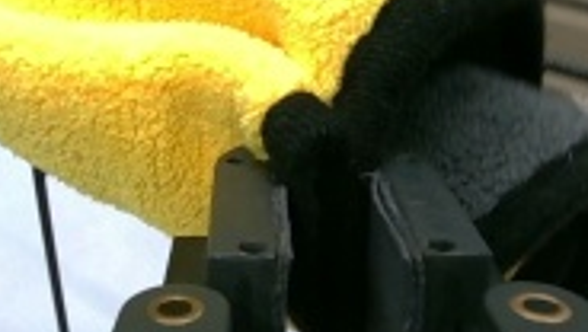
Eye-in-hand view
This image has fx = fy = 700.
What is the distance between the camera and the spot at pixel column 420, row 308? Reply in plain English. Somewhere near 0.074 meters.
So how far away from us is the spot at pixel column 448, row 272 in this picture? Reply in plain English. Approximately 0.073 meters.
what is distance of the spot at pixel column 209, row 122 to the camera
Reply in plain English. Somewhere near 0.106 meters.
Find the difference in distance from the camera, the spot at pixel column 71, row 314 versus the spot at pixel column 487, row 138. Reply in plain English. Looks like 0.332 meters.
